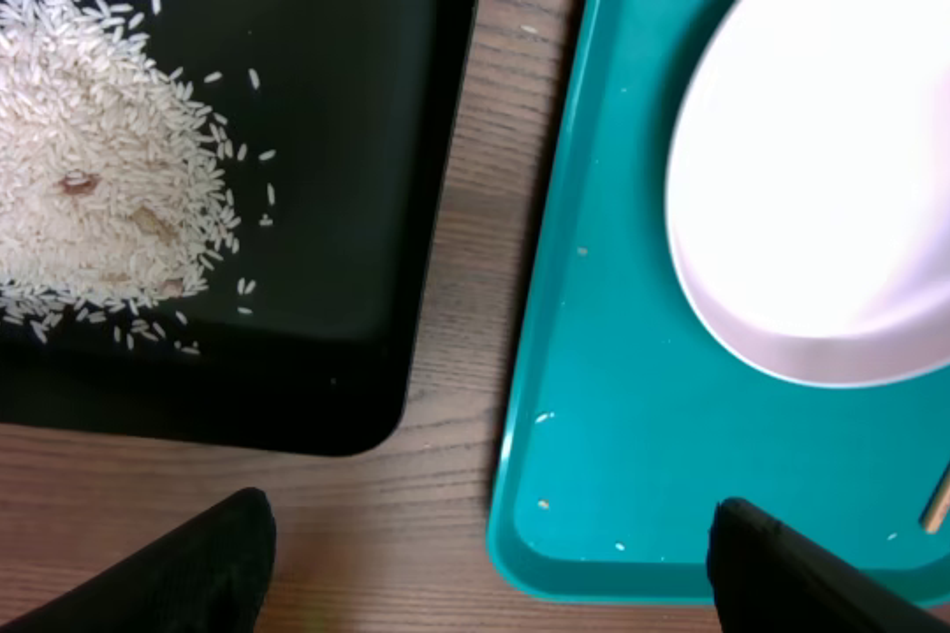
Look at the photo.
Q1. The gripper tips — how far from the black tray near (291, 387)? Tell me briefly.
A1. 6.6 inches away.

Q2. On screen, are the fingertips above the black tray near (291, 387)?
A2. No.

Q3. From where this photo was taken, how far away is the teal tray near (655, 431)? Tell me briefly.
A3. About 10.7 inches.

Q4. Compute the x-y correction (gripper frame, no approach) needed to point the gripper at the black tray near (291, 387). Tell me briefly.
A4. Shift 3.3 inches left and 2.4 inches down.

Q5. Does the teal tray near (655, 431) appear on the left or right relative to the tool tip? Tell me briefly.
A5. Going by the photo, right.

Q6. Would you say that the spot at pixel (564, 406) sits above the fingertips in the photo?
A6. Yes.

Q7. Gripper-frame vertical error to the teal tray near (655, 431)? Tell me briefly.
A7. You'd move 3.8 inches down.

